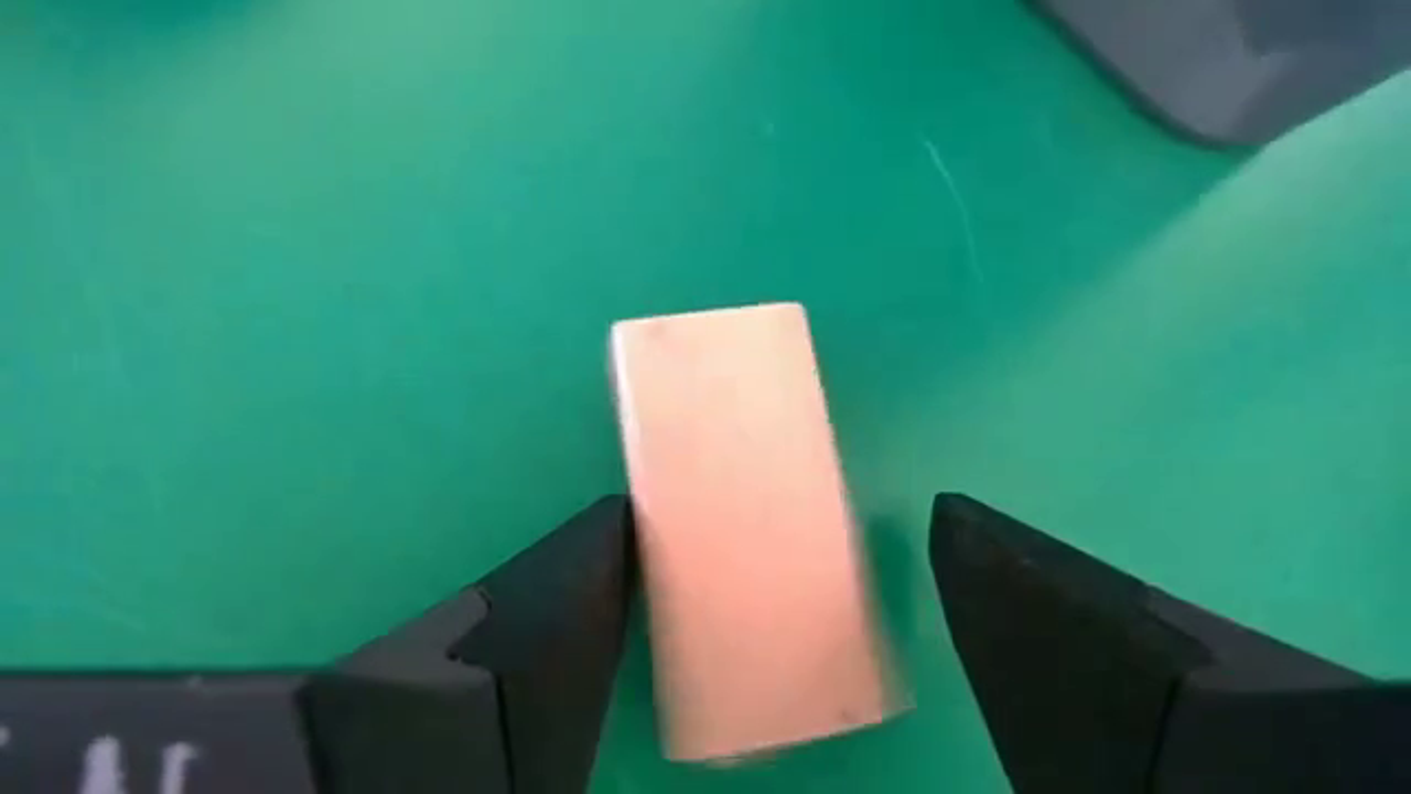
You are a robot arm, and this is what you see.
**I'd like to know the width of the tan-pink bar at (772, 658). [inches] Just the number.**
1.2

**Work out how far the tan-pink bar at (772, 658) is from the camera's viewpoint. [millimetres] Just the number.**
95

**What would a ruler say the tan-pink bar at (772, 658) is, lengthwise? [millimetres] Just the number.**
61

